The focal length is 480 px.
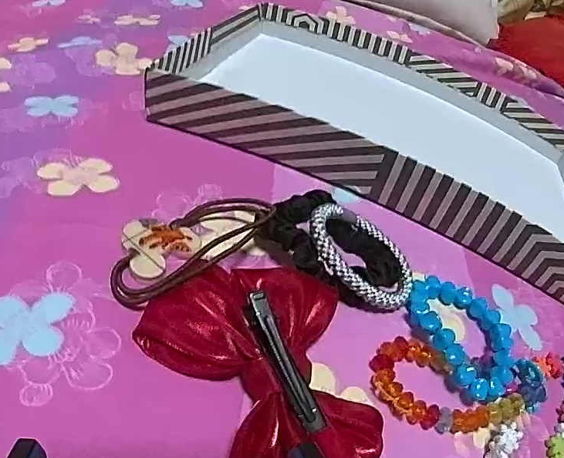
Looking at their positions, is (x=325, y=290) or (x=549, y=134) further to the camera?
(x=549, y=134)

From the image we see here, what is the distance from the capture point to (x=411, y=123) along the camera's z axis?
14.82 inches

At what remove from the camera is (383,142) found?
1.105 ft

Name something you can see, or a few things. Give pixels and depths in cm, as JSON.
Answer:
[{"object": "red bow clip", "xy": [265, 375], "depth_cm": 16.0}]

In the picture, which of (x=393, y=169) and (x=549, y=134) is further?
(x=549, y=134)

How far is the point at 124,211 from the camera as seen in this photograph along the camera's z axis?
0.738ft

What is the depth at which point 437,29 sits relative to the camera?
881 mm

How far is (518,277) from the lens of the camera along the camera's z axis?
10.51 inches

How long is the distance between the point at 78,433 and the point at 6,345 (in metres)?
0.049

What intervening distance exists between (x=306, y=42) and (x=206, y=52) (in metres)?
0.144

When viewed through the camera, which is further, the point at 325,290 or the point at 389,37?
the point at 389,37

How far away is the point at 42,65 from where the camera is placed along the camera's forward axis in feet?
1.058

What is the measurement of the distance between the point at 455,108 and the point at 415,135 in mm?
108

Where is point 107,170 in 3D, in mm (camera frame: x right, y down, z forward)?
(-93, -35, 248)

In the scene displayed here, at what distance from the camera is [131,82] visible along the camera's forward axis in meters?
0.334

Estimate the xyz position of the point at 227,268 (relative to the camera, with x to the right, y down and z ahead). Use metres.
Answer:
(-0.024, 0.018, 0.211)

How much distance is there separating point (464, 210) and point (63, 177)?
0.717ft

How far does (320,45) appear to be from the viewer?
44.8cm
